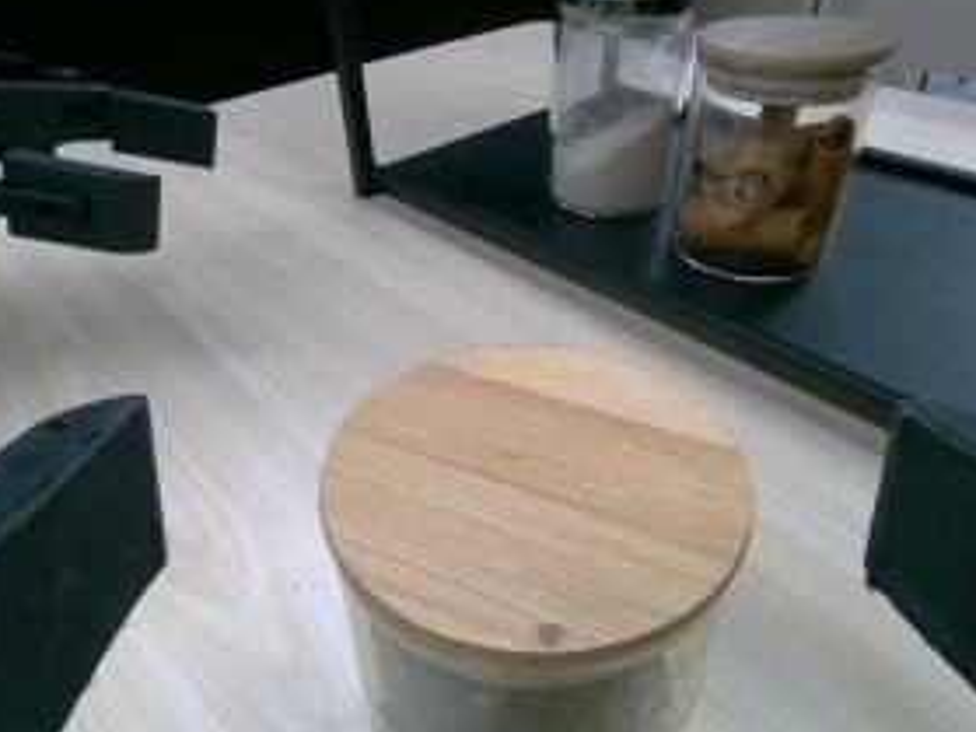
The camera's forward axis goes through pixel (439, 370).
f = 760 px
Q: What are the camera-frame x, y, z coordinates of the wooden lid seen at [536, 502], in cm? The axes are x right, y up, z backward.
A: (1.7, -2.3, -13.4)
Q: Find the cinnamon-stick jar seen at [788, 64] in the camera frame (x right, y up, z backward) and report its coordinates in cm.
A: (13.3, 11.6, -28.8)
